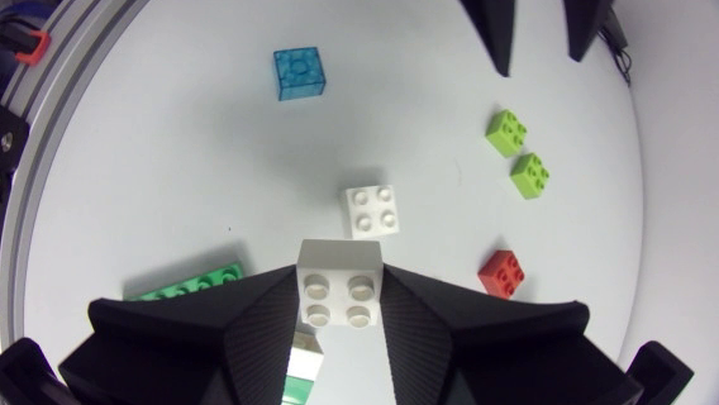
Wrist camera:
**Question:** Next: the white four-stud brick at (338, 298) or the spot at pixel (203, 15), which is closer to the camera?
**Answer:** The white four-stud brick at (338, 298).

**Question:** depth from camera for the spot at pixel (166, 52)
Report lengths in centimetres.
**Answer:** 16.1 cm.

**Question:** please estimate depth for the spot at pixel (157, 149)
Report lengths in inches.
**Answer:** 6.2 in.

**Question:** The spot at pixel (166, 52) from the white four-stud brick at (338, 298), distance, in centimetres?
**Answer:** 21.2 cm.

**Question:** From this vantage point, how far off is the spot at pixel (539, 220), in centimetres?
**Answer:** 25.6 cm.

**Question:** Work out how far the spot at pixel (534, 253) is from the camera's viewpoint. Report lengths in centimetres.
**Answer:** 24.9 cm.

